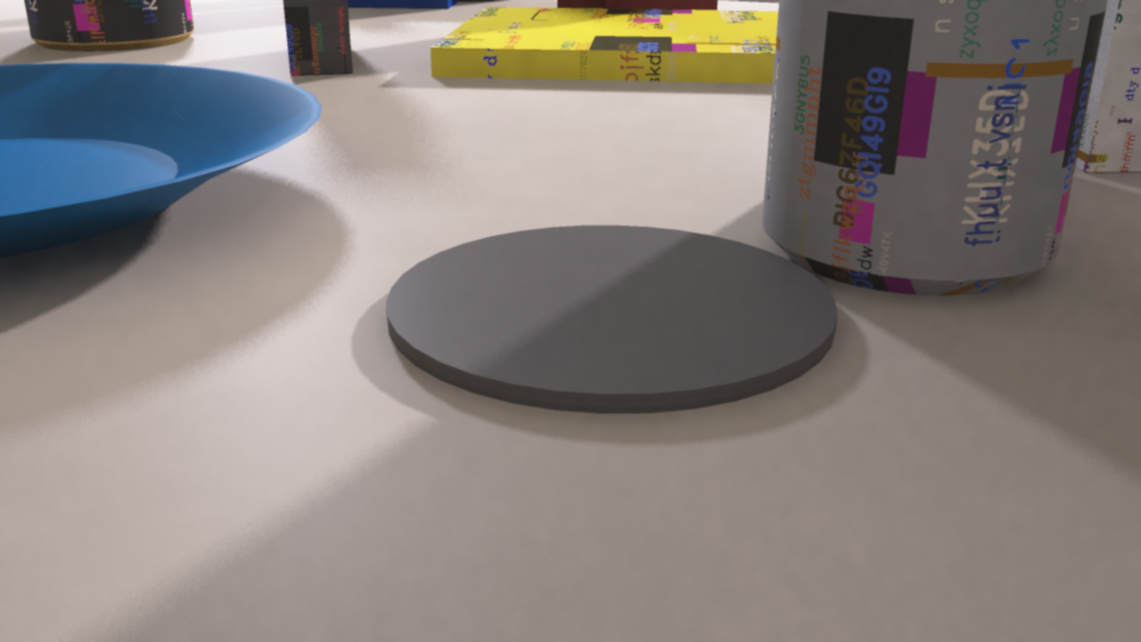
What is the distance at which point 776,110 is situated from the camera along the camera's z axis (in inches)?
10.06

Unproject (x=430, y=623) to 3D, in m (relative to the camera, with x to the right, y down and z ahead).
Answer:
(-0.018, 0.039, 0.139)

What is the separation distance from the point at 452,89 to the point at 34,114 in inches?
6.66

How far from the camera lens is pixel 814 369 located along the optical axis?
0.210 m

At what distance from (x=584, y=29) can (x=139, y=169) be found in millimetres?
281

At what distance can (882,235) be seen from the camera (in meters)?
0.238

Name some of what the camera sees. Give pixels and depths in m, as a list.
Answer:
- coaster [611,318]: 0.222 m

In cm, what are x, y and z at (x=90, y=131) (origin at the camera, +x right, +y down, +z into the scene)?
(-16.7, -6.6, 37.1)

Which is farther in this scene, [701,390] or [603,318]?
[603,318]

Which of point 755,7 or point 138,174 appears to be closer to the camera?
point 138,174

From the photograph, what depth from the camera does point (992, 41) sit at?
0.218 meters

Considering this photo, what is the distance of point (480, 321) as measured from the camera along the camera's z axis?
0.725 feet

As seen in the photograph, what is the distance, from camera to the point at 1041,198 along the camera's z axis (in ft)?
0.775

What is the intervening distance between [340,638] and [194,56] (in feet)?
1.576

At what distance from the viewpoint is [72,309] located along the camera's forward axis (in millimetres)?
236

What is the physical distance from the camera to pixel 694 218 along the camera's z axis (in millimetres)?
299

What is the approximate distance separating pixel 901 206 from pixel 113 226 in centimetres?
20.0

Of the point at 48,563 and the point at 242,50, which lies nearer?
the point at 48,563
